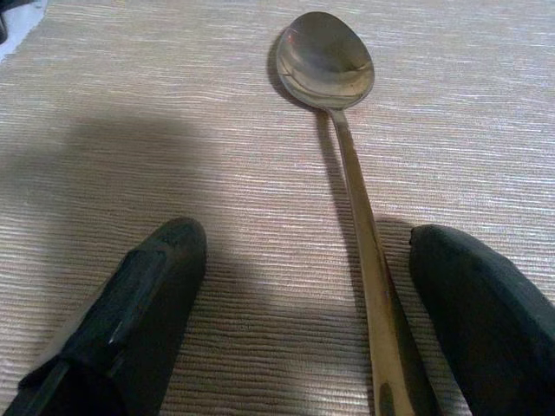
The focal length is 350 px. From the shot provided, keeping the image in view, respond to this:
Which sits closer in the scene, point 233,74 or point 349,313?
point 349,313

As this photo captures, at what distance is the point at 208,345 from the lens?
3.54 inches

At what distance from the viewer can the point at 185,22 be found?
0.584 ft

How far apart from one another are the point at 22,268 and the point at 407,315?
112 millimetres

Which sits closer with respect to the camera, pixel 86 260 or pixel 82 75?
pixel 86 260

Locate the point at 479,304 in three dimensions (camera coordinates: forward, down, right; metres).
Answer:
(0.068, 0.020, 0.039)

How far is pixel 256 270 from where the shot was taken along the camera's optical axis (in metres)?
0.101

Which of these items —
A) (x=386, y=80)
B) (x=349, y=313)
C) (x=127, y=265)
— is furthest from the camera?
(x=386, y=80)

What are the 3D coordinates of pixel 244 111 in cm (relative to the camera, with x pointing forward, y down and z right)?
(13.8, -3.8, -1.4)

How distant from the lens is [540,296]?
63 mm

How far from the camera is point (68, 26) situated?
0.181 m

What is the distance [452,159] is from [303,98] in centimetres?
5.9

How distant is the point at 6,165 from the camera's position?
12.6cm

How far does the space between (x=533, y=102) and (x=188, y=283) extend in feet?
0.486

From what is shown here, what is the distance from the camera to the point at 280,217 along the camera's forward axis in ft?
0.362

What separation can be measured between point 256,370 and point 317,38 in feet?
0.435

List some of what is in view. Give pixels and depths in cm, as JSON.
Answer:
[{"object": "shiny metal spoon", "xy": [346, 156], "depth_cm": 11.9}]

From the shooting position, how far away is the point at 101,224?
11.1cm
